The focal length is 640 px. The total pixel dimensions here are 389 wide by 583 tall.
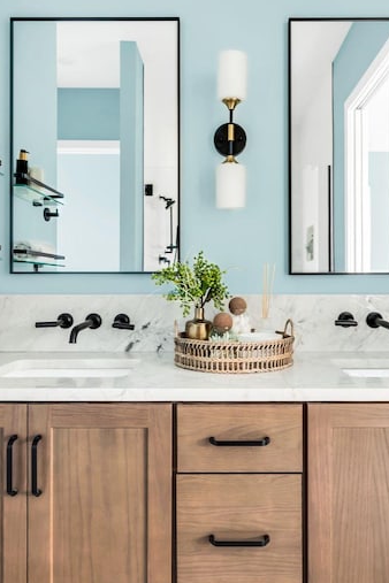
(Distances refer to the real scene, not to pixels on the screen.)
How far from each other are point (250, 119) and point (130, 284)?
2.34ft

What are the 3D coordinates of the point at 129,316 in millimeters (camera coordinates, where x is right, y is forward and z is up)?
(-221, 2214, -86)

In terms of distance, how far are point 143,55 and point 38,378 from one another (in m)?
1.20

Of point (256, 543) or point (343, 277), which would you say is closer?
point (256, 543)

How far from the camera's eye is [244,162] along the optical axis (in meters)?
2.23

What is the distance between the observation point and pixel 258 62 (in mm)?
2221

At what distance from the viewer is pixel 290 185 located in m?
2.21

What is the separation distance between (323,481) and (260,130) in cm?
123

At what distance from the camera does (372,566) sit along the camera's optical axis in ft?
5.03

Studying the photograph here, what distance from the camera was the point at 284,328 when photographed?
213cm

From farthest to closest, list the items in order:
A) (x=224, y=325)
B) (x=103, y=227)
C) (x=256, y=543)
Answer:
(x=103, y=227), (x=224, y=325), (x=256, y=543)

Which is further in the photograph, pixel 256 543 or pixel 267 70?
pixel 267 70

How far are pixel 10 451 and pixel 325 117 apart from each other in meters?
1.46

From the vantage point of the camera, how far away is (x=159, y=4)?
87.9 inches

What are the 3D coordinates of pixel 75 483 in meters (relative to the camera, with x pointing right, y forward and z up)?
(-0.29, 1.57, -0.46)

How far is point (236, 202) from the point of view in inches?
85.2

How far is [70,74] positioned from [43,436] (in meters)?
1.29

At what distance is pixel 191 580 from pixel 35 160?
1.46 m

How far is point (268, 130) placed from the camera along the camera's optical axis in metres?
2.22

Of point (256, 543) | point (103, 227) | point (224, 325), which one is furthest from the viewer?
point (103, 227)

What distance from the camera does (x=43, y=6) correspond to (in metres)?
2.26

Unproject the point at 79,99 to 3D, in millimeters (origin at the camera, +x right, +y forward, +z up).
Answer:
(-395, 2241, 668)

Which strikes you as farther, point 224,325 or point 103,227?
point 103,227
